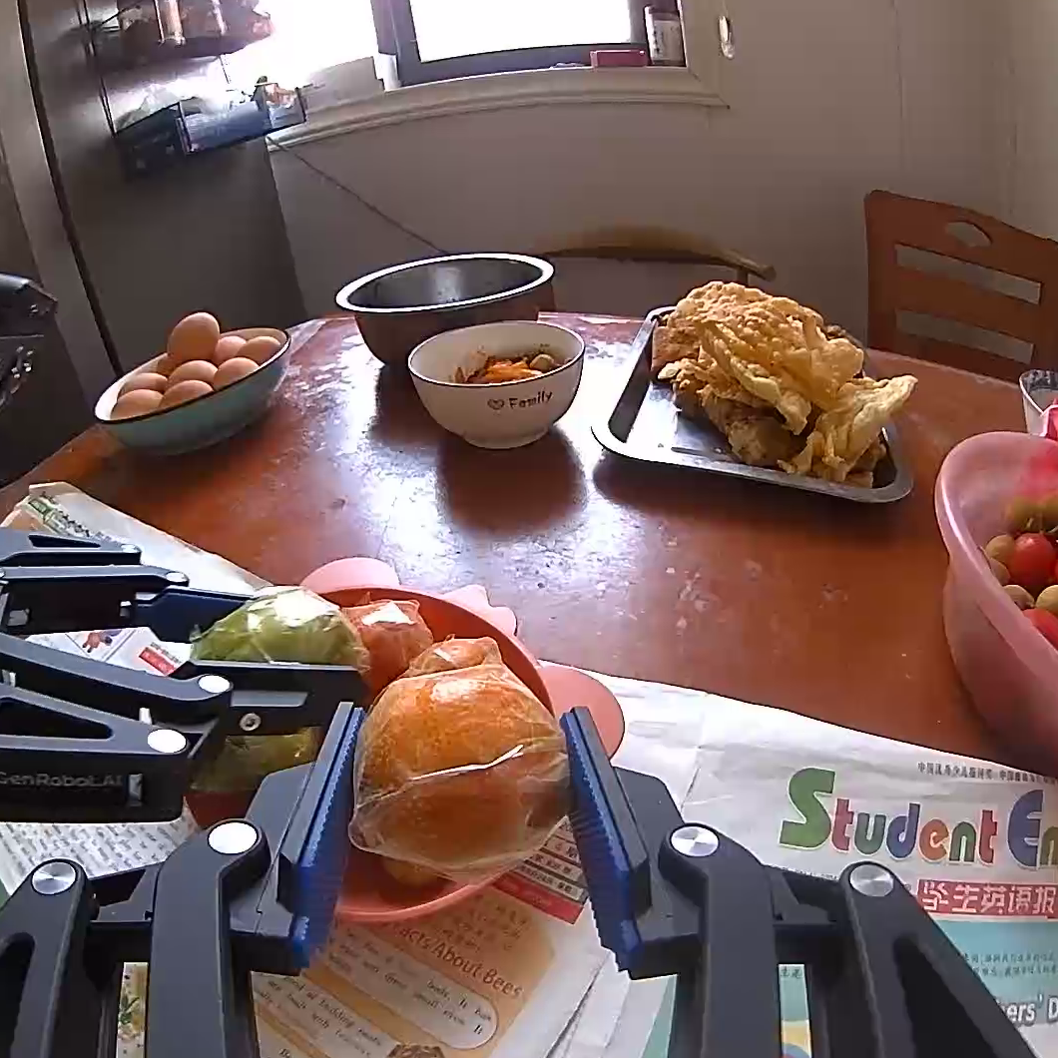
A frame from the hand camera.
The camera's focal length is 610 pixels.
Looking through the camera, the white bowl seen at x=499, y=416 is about 35cm away.
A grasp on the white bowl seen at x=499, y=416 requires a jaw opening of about 10cm.
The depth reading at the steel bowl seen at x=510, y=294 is 43cm.
